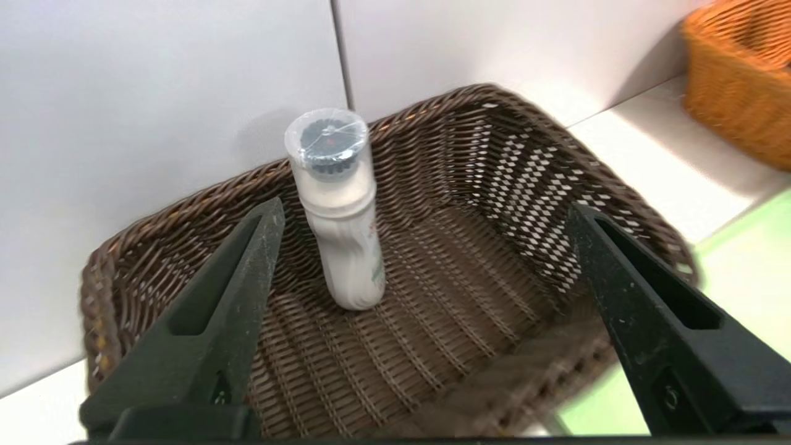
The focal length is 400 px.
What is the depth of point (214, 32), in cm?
19.3
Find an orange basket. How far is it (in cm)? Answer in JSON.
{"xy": [735, 93], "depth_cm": 35.6}
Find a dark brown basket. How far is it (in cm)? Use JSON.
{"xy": [494, 185], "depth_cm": 32.2}
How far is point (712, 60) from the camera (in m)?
0.355
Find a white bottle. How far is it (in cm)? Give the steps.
Location: (342, 222)
Edges: (305, 214), (375, 204)
Apparent size = √((375 − 305)² + (214 − 204)²) = 71 px
Actual size ≈ 3.7 cm
Depth = focal length × actual size / apparent size = 400 × 3.7 / 71 = 20.8 cm
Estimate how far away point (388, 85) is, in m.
0.267
